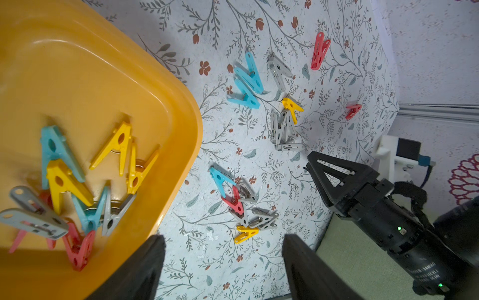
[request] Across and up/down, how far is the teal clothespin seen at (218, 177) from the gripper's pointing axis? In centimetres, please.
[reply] Left 1.4 cm and down 6.9 cm.
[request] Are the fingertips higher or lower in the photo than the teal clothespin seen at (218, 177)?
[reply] Lower.
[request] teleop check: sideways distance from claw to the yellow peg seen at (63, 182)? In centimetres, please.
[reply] Left 15.2 cm.
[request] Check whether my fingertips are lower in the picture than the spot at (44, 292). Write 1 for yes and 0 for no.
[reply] 0.
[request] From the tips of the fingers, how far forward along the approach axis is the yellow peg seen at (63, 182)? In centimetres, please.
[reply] 6.3 cm.
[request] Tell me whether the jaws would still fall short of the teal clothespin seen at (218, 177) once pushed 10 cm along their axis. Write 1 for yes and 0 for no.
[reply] 1
